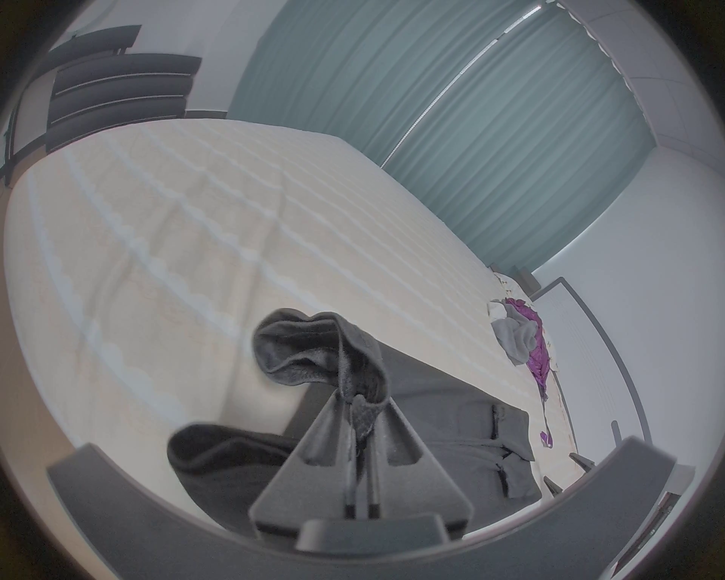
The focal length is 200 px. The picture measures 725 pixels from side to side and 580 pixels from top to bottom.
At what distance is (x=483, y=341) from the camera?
16.95 inches

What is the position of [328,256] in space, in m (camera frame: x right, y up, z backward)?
(-0.047, 0.047, -0.269)

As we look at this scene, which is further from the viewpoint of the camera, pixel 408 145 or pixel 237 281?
pixel 408 145

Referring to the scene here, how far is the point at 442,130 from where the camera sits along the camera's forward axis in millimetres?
1116

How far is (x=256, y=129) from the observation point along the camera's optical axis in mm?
423

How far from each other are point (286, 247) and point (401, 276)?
21.6cm

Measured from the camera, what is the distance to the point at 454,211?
1.455 meters

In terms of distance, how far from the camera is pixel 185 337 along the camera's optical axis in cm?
11.3

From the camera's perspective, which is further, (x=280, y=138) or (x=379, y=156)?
(x=379, y=156)

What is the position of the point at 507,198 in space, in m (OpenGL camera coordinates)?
(1.172, 0.742, -1.267)

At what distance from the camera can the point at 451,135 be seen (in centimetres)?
112.1

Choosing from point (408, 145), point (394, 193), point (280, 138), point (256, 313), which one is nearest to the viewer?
point (256, 313)

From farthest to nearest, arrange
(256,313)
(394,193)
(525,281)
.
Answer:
(525,281) → (394,193) → (256,313)

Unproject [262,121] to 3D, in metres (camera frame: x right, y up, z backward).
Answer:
(-0.891, 1.518, -1.291)

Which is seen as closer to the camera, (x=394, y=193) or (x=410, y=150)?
(x=394, y=193)

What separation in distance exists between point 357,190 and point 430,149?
1.161m

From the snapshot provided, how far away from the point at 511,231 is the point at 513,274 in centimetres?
44.8

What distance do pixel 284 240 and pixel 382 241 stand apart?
9.01 inches

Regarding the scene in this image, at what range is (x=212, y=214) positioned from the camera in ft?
0.607

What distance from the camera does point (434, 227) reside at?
2.958 ft

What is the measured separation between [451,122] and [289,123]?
130.0 centimetres

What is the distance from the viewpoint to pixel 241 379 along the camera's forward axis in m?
0.123

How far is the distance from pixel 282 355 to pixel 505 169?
5.958 feet
